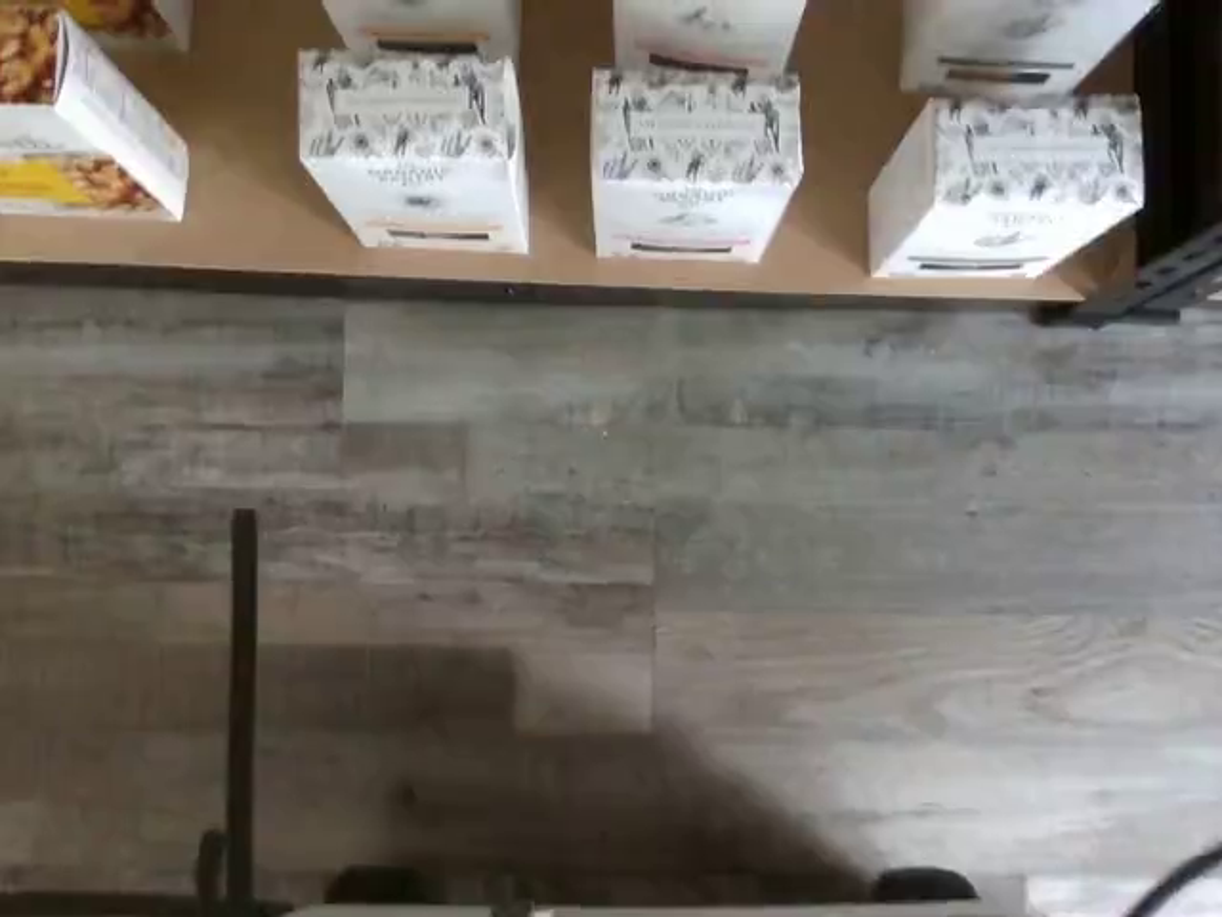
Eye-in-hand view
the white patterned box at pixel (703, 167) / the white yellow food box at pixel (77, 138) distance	0.37 m
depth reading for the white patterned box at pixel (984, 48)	0.77 m
